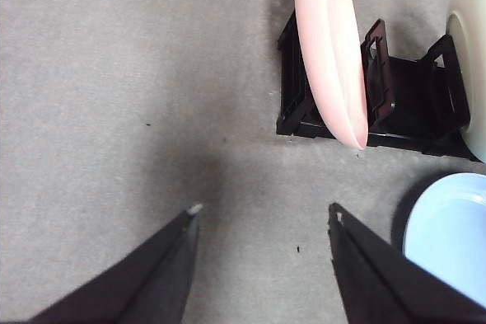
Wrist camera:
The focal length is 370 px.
Given the blue plate at <462, 237> and the pink plate at <327, 25>, the closer one to the gripper is the pink plate.
